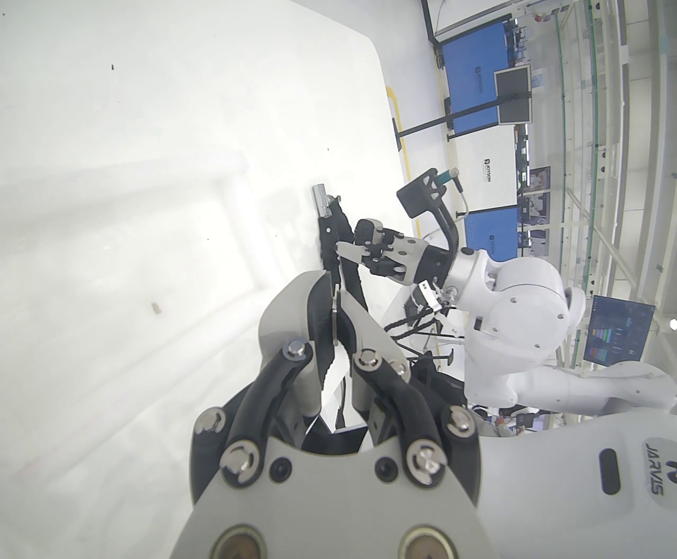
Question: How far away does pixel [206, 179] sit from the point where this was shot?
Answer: approximately 25.2 centimeters

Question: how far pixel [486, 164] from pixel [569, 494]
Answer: approximately 448.7 centimeters

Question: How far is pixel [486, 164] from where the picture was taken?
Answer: approximately 370.4 centimeters

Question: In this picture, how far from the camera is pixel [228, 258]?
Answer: approximately 26.7 centimeters

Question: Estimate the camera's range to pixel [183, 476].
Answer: approximately 23.6 centimeters

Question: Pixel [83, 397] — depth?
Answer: approximately 16.6 centimeters

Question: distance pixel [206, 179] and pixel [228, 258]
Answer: approximately 8.2 centimeters

